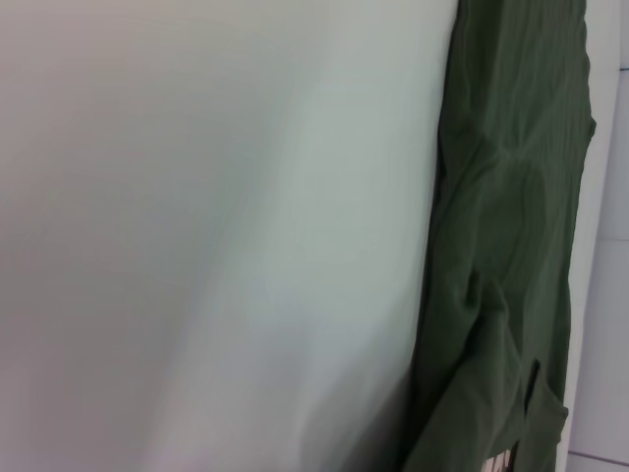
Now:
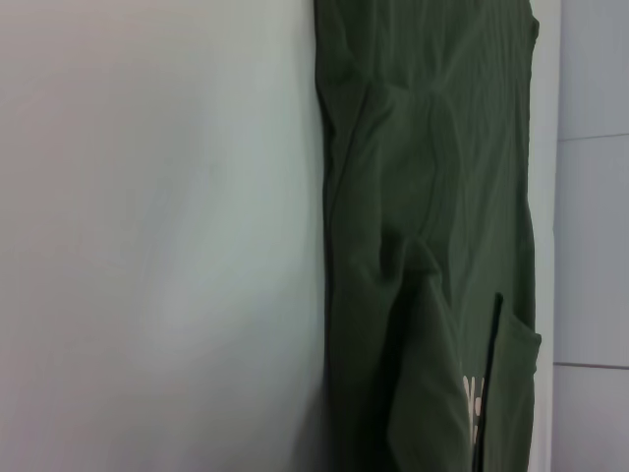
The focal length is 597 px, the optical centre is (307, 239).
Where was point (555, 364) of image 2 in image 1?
[570, 453]
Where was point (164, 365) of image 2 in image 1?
[328, 312]
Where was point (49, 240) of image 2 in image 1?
[291, 194]
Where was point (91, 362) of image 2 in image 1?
[295, 290]
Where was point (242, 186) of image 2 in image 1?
[386, 195]
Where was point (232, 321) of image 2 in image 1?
[366, 297]
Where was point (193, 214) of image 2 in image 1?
[358, 206]
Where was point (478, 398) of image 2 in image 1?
[508, 452]
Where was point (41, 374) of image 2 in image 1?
[273, 286]
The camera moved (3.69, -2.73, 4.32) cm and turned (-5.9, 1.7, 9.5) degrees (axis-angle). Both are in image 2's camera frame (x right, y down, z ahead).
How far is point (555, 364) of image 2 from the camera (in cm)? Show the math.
In image 1: (570, 453)
Lens distortion: small
Corrected for the turn = (570, 453) rotated by (5.9, -1.7, -9.5) degrees = (568, 341)
Disparity in y = 341 - 364 = -23 px
Pixels from centre = 341 - 239 = 102 px
Depth = (focal length × move down - pixels from centre × move ahead) / disparity = (597 × (-2.73) - 102 × 4.32) / (-23) = (-1629.81 - 440.64) / (-23) = -2070.45 / (-23) = 90.0 cm
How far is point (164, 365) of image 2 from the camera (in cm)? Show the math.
In image 1: (328, 312)
Lens distortion: small
Corrected for the turn = (328, 312) rotated by (5.9, -1.7, -9.5) degrees = (317, 247)
Disparity in x = 317 - 164 = 153 px
Pixels from centre = 317 - 307 = 10 px
Depth = (focal length × move right - pixels from centre × move ahead) / disparity = (597 × 3.69 - 10 × 4.32) / 153 = (2202.93 - 43.2) / 153 = 2159.73 / 153 = 14.1 cm
